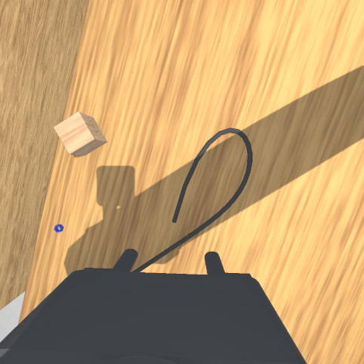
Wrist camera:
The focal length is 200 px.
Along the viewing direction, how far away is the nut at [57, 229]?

~26.5 cm

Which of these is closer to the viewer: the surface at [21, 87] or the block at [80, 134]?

the block at [80, 134]

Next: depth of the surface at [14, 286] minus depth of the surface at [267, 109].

~52.4 cm

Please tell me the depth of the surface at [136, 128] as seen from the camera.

~24.6 cm

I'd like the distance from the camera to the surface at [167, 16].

~23.0 cm

